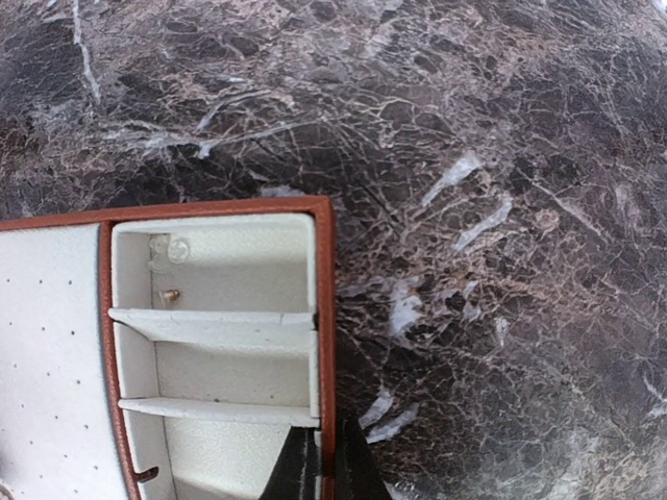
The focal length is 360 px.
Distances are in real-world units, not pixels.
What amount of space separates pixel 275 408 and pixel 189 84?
10.5cm

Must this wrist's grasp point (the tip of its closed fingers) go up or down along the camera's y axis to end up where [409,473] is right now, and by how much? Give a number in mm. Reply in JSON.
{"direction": "down", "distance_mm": 18}

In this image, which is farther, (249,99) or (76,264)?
(249,99)

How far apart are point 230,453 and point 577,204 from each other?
0.14 metres

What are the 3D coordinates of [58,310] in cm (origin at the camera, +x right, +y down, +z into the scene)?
(-7.6, 1.7, 8.3)

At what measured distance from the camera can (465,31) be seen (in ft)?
0.33

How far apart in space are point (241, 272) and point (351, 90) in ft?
0.21

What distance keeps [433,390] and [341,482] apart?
0.04 meters

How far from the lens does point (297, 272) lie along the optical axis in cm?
9.7

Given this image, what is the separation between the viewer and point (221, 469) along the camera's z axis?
0.315ft

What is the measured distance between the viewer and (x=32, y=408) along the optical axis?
83 millimetres

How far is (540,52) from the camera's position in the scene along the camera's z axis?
97mm

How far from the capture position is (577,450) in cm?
9.1

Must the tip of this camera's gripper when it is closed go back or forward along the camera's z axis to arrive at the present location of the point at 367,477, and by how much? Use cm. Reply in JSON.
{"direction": "back", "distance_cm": 3.0}

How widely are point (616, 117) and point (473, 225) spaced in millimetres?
75

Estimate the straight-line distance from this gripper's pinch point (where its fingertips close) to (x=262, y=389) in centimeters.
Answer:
2.2

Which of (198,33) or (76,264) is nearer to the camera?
(76,264)

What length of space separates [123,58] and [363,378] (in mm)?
143

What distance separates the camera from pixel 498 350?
9.5cm

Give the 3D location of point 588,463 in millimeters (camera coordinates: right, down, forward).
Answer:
(97, 78, 90)

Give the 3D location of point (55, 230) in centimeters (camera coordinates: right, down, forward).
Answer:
(-7.8, -0.6, 8.4)

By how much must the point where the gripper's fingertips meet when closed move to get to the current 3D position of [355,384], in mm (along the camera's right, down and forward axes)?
(9, -13, 5)

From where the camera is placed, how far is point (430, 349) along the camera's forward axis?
97 mm

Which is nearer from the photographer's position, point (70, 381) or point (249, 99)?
point (70, 381)

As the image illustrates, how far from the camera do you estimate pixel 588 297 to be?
93 millimetres
